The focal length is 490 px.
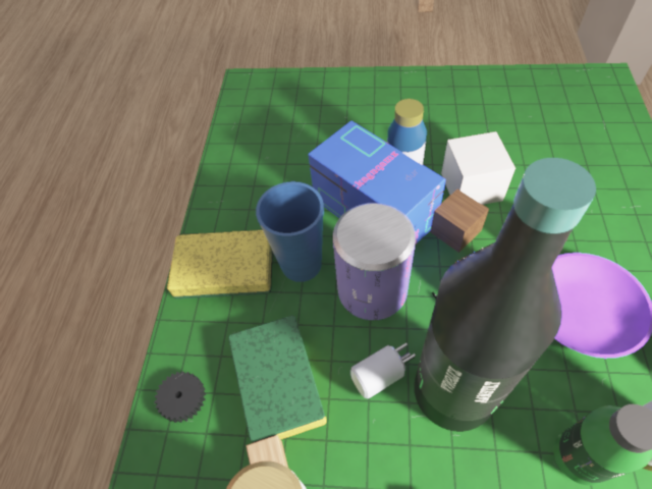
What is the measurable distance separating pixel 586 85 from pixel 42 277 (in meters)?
1.36

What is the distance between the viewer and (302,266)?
50.6 cm

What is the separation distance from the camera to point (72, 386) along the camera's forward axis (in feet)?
3.83

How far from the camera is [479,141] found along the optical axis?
56.1 cm

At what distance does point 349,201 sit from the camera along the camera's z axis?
0.54m

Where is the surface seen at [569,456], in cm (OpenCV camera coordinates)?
(19.9, 17.3, 39.6)

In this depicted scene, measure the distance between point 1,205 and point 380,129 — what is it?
136.6 cm

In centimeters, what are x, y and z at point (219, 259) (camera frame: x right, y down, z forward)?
(-11.7, 1.6, 53.4)

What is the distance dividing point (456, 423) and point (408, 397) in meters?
0.06

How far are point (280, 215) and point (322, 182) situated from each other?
7.5cm

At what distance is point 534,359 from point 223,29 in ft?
6.45

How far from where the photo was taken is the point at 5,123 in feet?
5.62

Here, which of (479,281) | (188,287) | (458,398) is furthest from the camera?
(188,287)

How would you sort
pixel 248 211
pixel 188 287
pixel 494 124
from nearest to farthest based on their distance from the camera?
pixel 188 287, pixel 248 211, pixel 494 124

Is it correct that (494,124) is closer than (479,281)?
No

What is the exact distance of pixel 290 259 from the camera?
491 millimetres

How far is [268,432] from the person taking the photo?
1.409ft

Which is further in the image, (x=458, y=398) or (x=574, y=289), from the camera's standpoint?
(x=574, y=289)

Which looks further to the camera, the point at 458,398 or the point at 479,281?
the point at 458,398

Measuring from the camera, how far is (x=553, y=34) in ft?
5.86

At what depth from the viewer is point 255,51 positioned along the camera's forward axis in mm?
1849

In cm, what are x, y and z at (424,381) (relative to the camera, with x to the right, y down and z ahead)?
(8.2, 11.4, 40.5)

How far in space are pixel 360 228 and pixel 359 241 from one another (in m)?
0.01
